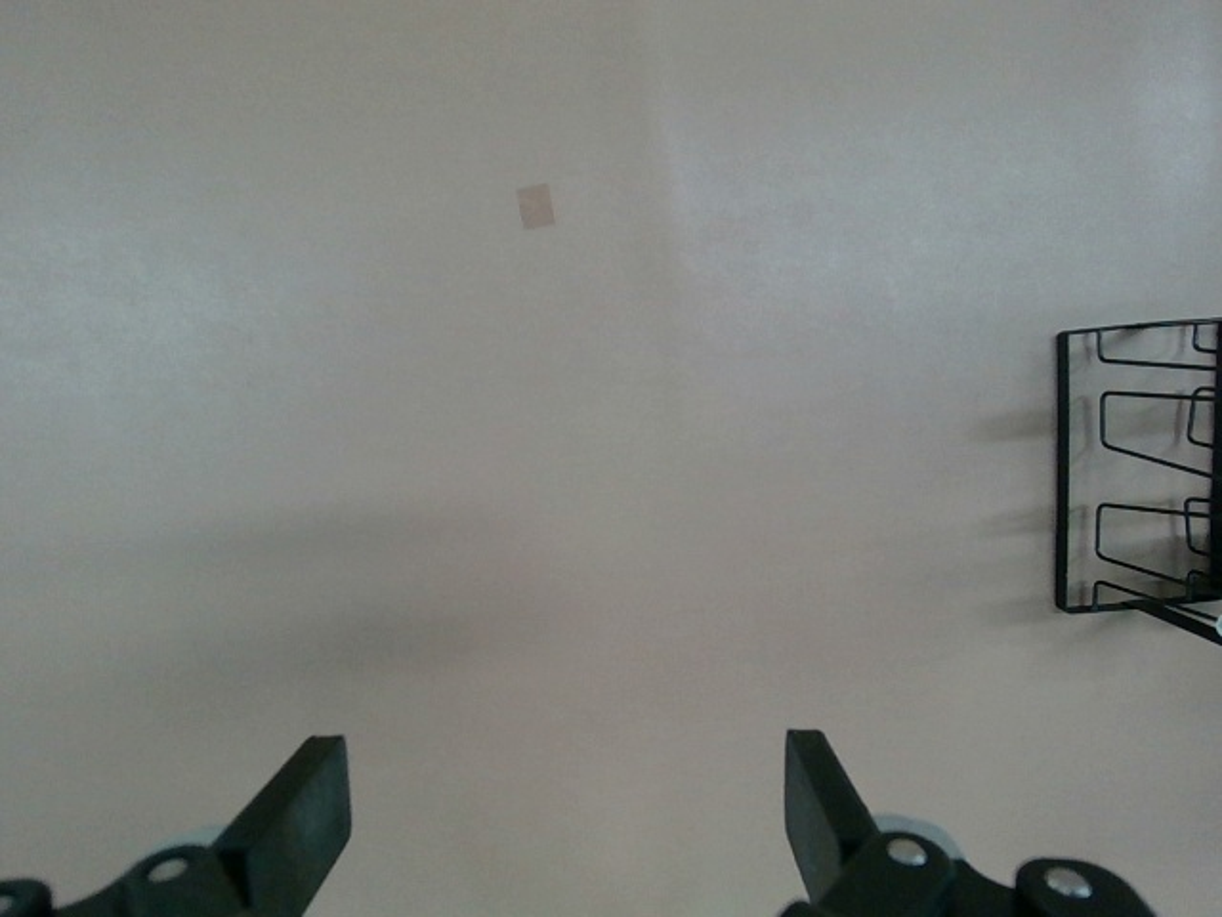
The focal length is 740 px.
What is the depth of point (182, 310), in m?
0.548
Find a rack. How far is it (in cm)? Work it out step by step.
Location: (1138, 438)
Endpoints: (1138, 323), (1138, 610)
Size in pixels = 610 - 323 = 287 px
True size ~ 23.1 cm
Depth = focal length * true size / size in pixels = 740 * 23.1 / 287 = 59.6 cm
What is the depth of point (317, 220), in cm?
54.2
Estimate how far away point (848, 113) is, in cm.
54.3
